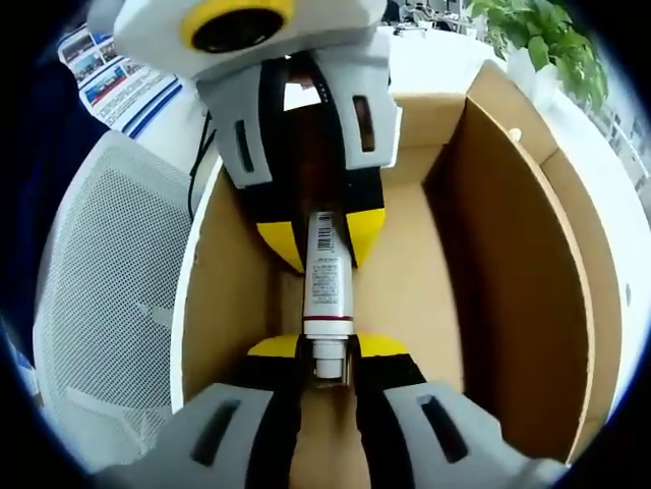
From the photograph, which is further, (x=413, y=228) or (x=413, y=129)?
(x=413, y=228)

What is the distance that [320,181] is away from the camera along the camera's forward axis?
0.520 ft

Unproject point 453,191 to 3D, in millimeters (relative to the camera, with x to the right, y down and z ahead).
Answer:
(98, -38, 142)

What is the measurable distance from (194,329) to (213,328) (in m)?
0.01

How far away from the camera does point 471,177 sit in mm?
115

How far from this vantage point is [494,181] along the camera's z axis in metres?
0.09

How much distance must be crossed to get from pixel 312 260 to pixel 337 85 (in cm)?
9.7

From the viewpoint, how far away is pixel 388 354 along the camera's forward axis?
7.9 cm

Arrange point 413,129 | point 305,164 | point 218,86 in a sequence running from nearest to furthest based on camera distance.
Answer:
1. point 218,86
2. point 413,129
3. point 305,164

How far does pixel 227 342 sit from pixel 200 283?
0.03 m

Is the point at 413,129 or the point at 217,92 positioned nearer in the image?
the point at 217,92

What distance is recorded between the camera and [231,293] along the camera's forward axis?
0.318 ft

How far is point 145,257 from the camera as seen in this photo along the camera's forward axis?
0.595ft

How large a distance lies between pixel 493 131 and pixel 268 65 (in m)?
0.12

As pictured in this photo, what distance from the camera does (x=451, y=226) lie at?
0.15m

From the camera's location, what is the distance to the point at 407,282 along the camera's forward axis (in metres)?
0.14

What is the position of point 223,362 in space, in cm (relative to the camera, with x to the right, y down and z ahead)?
(-4.7, 5.5, 7.8)

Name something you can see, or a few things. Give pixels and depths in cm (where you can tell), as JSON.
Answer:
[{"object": "green plant", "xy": [534, 36]}, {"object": "cap", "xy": [327, 359], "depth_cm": 10.8}, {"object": "cardboard wall", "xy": [510, 255], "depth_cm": 8.5}]
